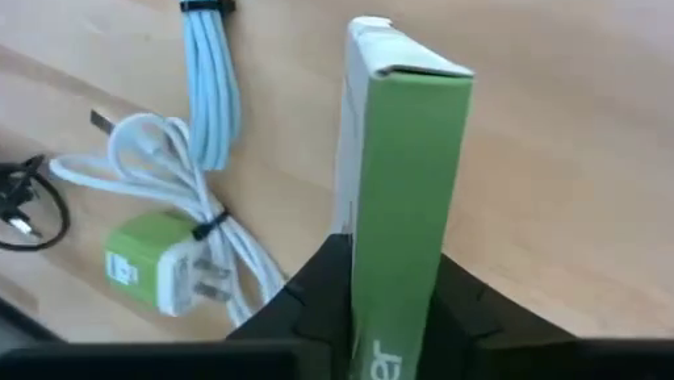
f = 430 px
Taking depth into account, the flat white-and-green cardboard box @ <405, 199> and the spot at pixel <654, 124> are 9.5 cm apart.
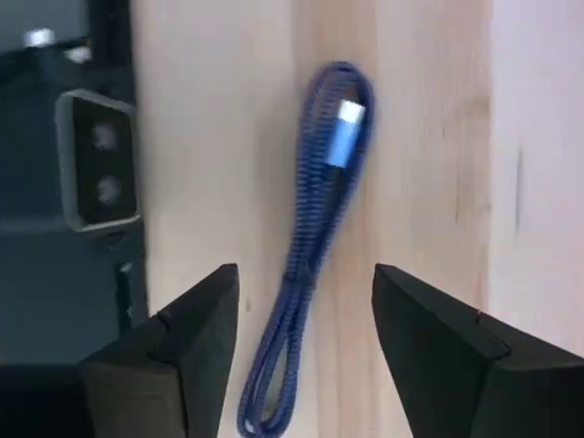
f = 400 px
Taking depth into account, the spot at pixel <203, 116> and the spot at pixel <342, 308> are 9.6 cm apart.
